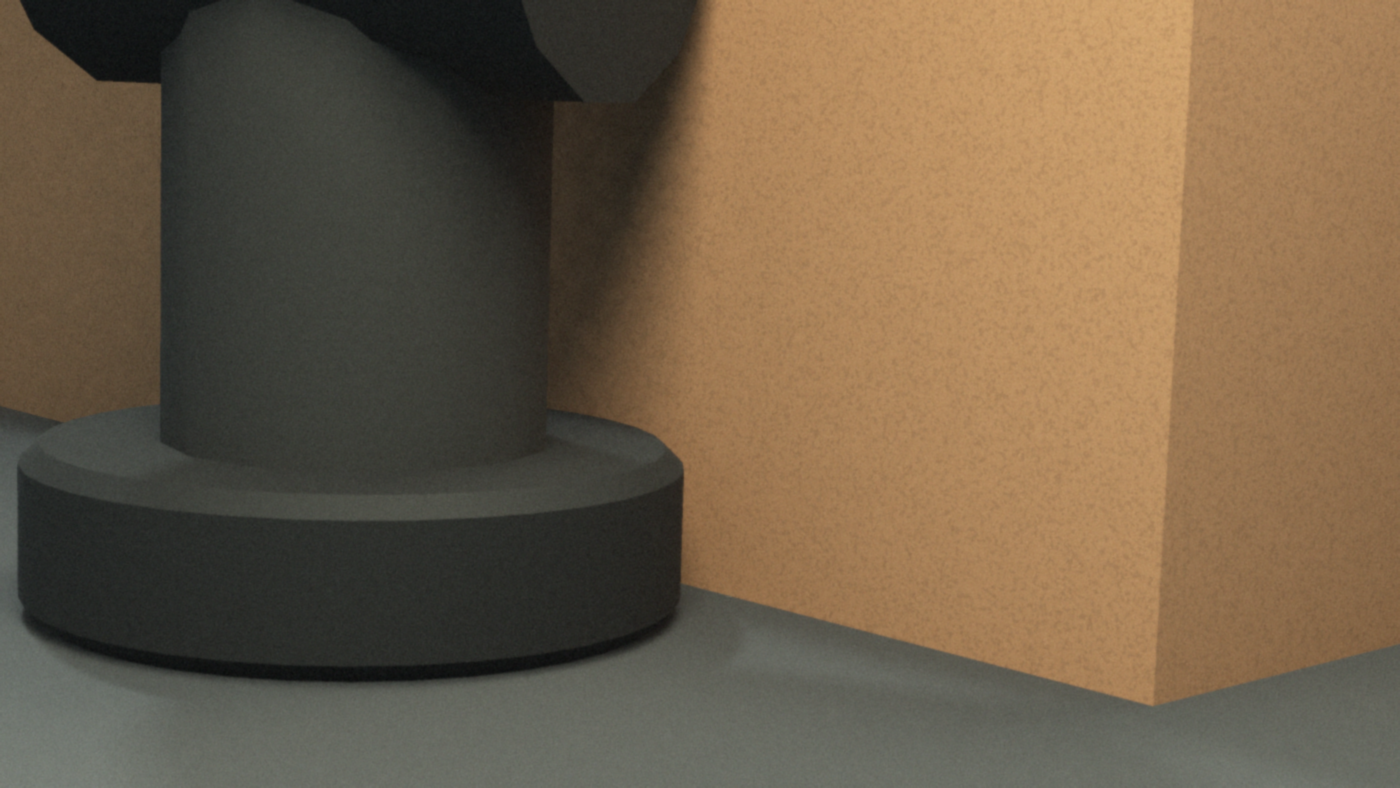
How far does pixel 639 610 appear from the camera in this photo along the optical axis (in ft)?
1.64

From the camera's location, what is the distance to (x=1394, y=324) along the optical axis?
1.680 feet

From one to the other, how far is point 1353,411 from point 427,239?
0.18 meters

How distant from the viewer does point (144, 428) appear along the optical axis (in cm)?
53.3

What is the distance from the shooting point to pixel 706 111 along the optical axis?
548 mm

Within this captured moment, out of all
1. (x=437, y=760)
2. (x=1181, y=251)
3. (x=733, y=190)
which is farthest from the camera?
(x=733, y=190)

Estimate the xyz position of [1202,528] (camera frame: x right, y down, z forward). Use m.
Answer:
(0.093, 0.025, 0.476)

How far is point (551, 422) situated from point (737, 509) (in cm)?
4.6

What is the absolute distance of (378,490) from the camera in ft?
1.54

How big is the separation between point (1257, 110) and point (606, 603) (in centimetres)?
15.3

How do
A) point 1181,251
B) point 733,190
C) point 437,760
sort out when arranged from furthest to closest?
point 733,190 → point 1181,251 → point 437,760

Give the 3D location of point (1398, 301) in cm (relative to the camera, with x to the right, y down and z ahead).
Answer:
(14.0, -1.9, 51.2)

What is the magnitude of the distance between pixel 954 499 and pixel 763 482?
0.176 feet

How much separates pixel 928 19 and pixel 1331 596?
0.14 m

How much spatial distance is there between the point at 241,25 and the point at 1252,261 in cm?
19.5

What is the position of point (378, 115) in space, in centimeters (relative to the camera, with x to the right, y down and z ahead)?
(-6.0, -5.2, 48.1)

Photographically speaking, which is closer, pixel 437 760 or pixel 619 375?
pixel 437 760

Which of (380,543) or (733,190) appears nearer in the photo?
(380,543)

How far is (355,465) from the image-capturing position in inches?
19.26

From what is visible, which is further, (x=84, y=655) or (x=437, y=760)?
(x=84, y=655)

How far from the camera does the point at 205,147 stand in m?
0.49

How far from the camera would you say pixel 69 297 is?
0.75 m

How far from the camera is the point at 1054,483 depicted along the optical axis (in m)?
0.48
